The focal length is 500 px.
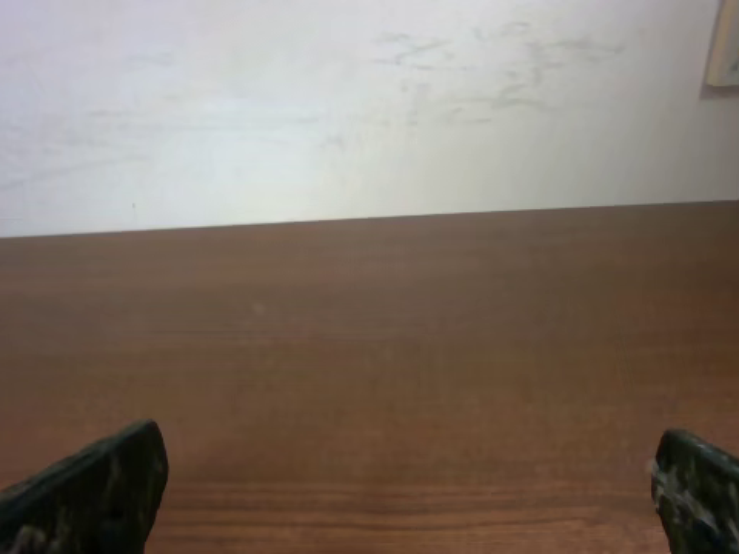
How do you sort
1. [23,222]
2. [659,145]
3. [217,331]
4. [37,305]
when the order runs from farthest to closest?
[23,222] → [659,145] → [37,305] → [217,331]

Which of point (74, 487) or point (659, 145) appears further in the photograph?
point (659, 145)

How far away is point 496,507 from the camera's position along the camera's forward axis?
27.0 cm

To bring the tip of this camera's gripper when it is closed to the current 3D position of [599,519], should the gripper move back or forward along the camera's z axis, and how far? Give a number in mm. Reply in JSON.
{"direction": "forward", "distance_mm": 161}

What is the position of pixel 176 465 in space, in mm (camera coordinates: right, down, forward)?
(-119, 118, 322)

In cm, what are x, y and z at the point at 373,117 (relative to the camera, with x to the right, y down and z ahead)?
(0.6, -18.3, 57.4)

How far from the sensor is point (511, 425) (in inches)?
12.54

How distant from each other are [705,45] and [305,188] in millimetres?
478

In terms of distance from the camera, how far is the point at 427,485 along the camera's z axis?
0.287m

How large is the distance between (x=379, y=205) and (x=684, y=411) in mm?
410

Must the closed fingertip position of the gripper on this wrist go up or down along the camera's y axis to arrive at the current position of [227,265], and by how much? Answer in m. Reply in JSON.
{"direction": "up", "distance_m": 0.047}

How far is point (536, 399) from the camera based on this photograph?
33.6 cm

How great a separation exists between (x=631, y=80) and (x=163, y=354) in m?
0.552

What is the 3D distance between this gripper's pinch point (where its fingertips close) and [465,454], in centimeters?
22.8

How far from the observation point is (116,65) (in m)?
0.566

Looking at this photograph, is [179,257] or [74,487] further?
[179,257]

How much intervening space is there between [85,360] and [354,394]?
0.766 ft

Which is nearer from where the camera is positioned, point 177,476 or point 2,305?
point 177,476

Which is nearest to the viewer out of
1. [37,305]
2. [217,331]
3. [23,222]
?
[217,331]

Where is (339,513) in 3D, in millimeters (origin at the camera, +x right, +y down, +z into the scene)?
(-16, 131, 279)

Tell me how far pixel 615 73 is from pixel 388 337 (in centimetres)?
39.4

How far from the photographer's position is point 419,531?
26.3 cm

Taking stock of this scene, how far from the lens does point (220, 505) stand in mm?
293

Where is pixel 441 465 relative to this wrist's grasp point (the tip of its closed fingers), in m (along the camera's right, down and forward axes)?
(0.035, 0.079, 0.204)

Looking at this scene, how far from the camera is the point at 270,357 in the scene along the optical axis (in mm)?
408

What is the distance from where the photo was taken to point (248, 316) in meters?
0.464

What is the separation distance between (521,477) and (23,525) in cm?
26.8
